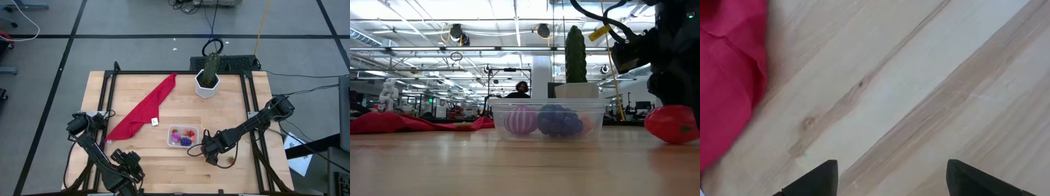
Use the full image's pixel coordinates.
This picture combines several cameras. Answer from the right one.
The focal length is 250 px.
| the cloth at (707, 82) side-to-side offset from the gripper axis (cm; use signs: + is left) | 16.4 |
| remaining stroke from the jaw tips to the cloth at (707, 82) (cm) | 13.2 |
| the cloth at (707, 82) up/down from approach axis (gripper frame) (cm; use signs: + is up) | 2.0 |
